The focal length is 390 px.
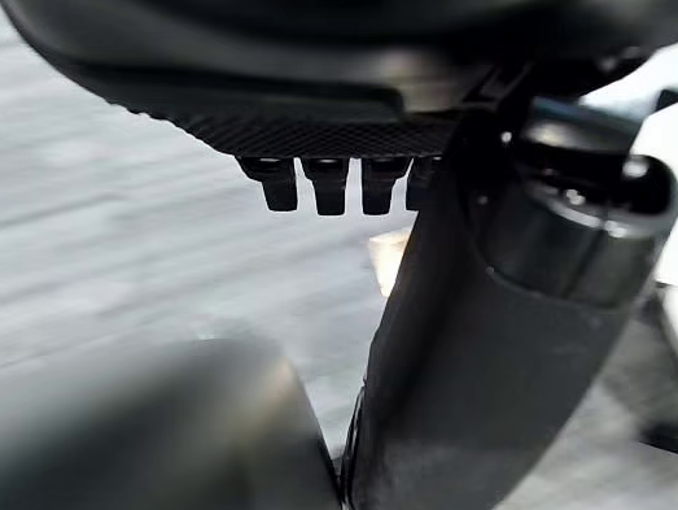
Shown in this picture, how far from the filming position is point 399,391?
65 mm

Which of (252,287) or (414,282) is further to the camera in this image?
(252,287)

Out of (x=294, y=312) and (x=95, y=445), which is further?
(x=294, y=312)

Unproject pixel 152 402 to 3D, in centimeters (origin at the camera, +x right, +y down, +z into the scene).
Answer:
(-4.5, 3.6, 9.6)

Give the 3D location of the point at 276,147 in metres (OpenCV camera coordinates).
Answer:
(-0.013, -0.023, 0.087)

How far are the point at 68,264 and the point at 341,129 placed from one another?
69.0 cm

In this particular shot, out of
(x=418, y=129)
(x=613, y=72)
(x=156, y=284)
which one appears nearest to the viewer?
(x=613, y=72)

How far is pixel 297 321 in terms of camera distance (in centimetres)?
63.3

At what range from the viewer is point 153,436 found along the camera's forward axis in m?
0.081

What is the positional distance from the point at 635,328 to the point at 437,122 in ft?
2.882

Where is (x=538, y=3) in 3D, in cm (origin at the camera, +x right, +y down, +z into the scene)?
(2.1, -2.6, 4.1)

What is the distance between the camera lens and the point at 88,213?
642mm

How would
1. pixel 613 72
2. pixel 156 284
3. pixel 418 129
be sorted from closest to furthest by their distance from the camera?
pixel 613 72
pixel 418 129
pixel 156 284

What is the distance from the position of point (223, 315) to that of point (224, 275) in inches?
2.52

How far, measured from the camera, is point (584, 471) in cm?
66.3

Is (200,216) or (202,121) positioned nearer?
(202,121)

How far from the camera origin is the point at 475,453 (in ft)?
0.210

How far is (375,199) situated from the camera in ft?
0.513

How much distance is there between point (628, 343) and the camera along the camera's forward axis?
0.718 meters

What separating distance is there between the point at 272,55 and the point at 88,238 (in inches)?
27.52

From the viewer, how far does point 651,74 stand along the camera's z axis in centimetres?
4.8

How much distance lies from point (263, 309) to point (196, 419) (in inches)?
21.71

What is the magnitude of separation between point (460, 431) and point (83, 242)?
0.707m
